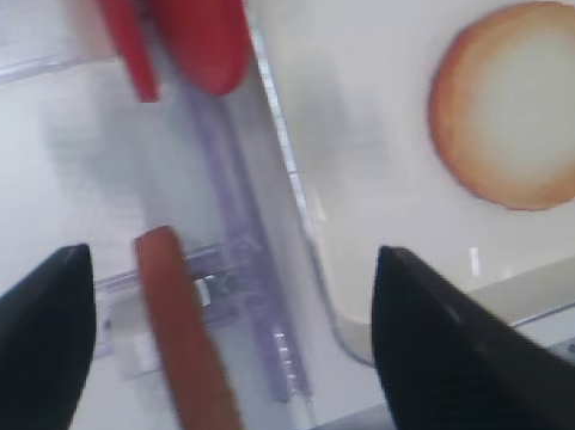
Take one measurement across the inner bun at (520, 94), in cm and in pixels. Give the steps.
Actual span ≈ 9.9 cm
Edge pixels: (520, 4), (520, 209)
Span in pixels = 209 - 4 = 205 px
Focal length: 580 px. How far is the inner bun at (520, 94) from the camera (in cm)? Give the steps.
Depth = focal length × actual span / span in pixels = 580 × 9.9 / 205 = 28.0 cm
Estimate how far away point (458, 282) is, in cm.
29.6
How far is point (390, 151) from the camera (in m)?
0.278
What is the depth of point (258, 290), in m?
0.275
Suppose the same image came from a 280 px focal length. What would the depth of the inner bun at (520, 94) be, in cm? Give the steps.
Depth = focal length × actual span / span in pixels = 280 × 9.9 / 205 = 13.5 cm
